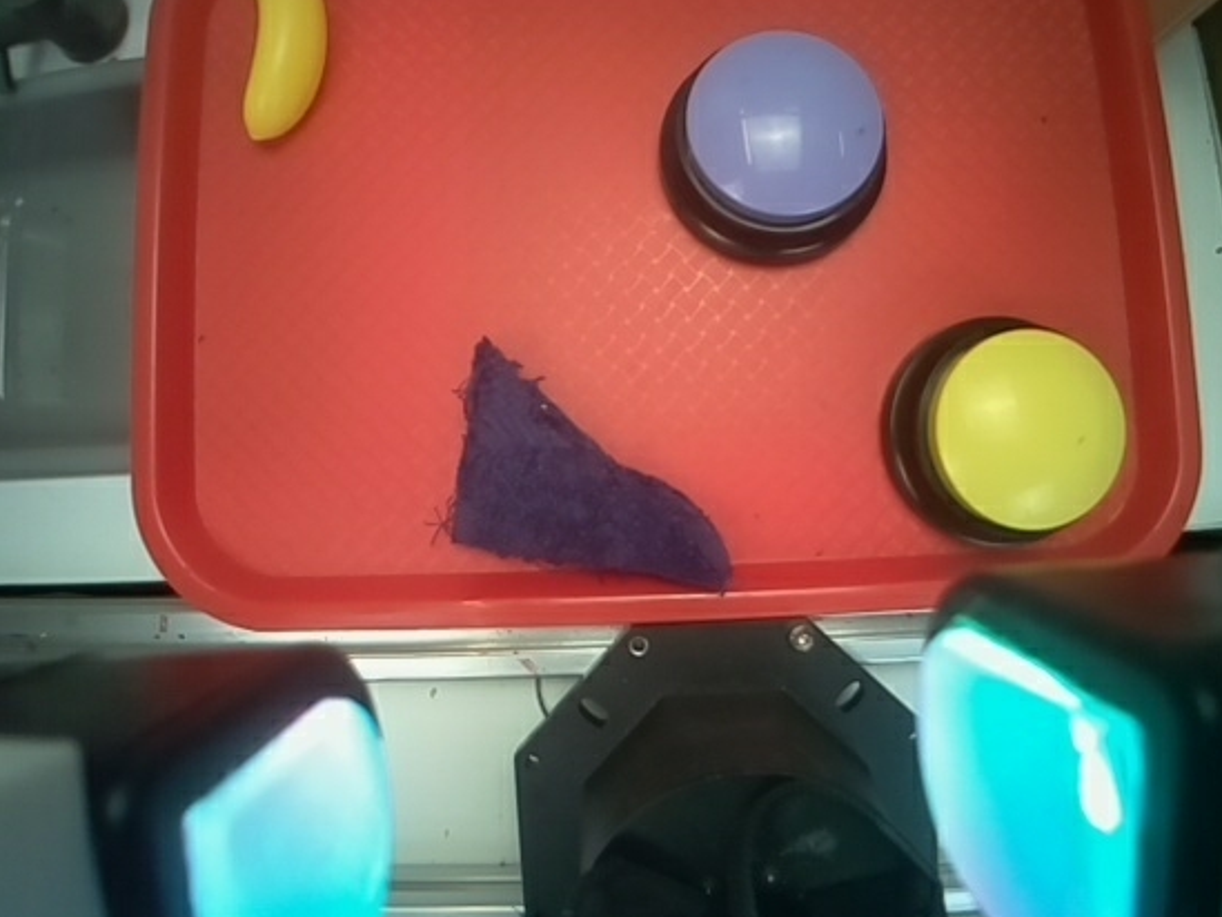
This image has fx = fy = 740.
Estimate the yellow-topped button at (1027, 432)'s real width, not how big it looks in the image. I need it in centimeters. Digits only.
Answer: 6.8
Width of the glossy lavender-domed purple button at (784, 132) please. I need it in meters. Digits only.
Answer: 0.072
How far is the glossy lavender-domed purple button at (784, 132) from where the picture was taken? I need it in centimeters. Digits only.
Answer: 26.1
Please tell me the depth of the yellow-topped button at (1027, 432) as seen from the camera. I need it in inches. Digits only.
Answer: 9.8
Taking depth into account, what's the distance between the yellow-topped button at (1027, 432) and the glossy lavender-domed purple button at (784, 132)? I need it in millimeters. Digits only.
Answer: 135
